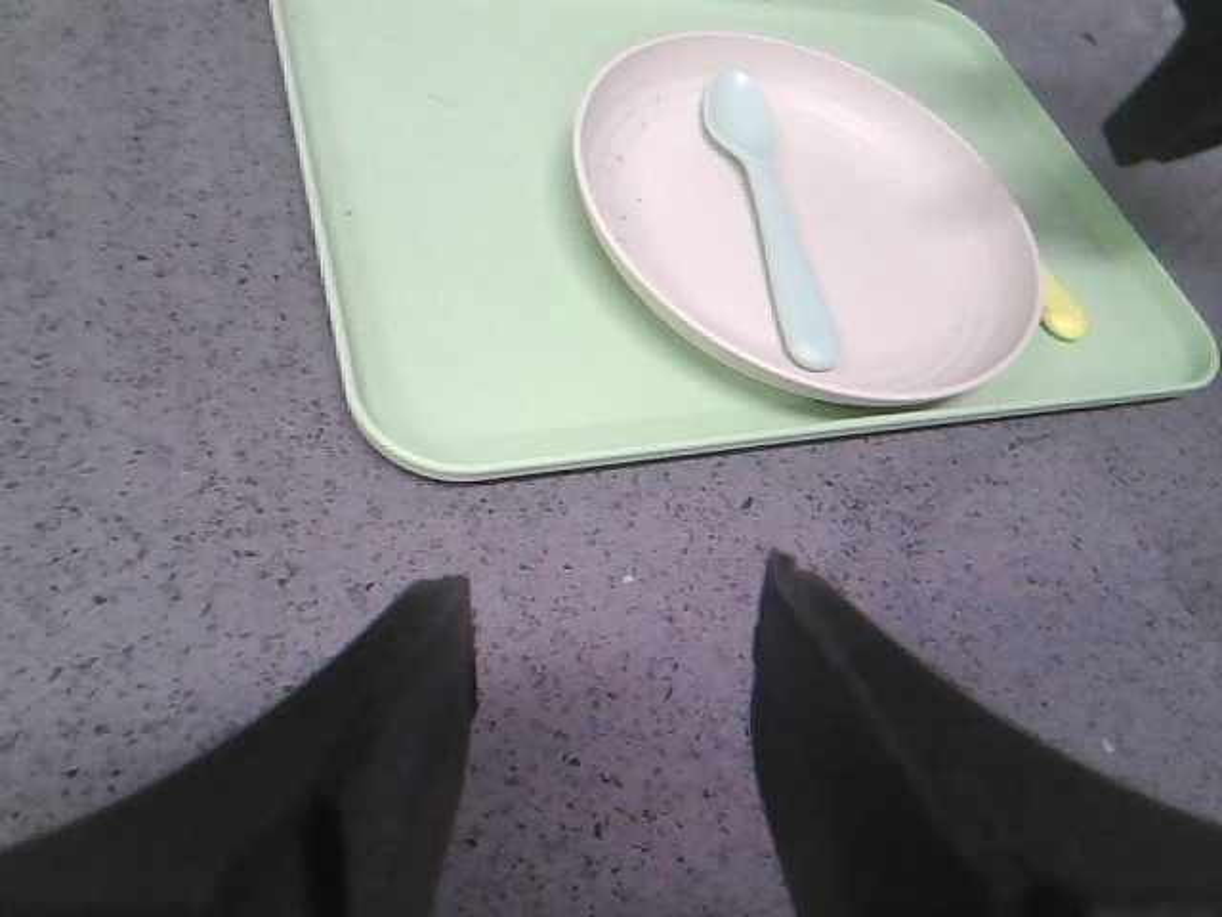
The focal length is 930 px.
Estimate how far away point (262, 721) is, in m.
0.083
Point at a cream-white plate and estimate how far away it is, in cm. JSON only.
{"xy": [919, 239], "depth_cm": 41.3}
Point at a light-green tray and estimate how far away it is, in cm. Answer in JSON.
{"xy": [499, 348], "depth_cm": 32.5}
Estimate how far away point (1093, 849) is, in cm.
6.3
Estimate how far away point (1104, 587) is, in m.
0.341
